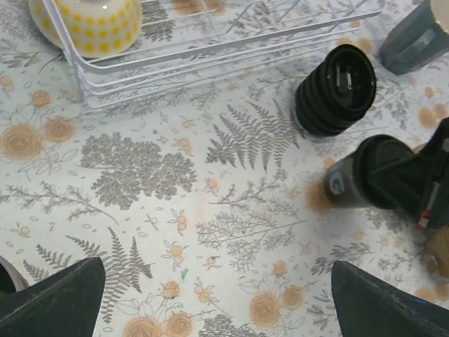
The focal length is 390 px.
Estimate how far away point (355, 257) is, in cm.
53.3
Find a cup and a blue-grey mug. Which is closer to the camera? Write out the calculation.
Cup: at (334, 97), depth ≈ 48.2 cm
Blue-grey mug: at (439, 24), depth ≈ 53.3 cm
Depths: 48.2 < 53.3
Closer: cup
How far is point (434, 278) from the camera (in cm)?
57.9
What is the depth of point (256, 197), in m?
0.495
